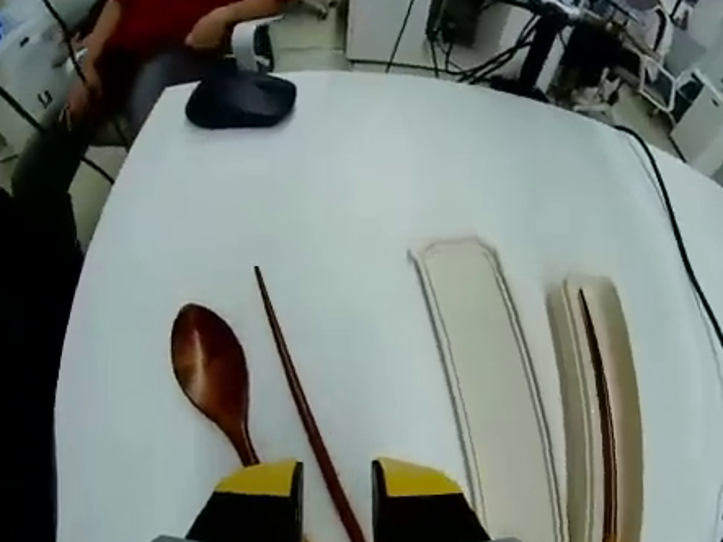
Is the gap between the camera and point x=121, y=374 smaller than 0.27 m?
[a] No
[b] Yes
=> b
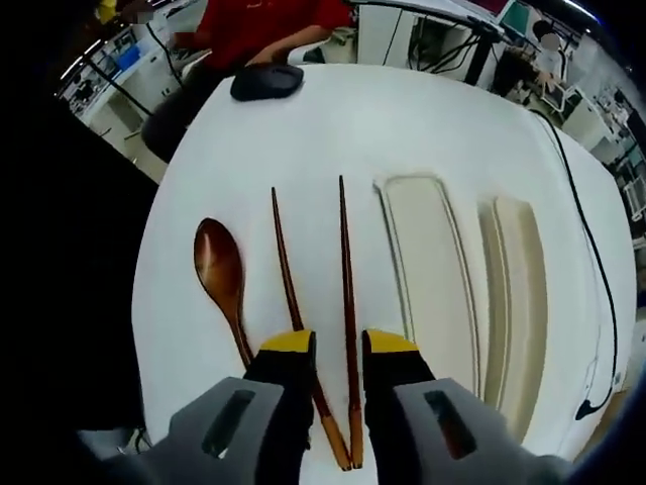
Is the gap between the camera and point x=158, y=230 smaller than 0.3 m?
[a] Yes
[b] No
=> a
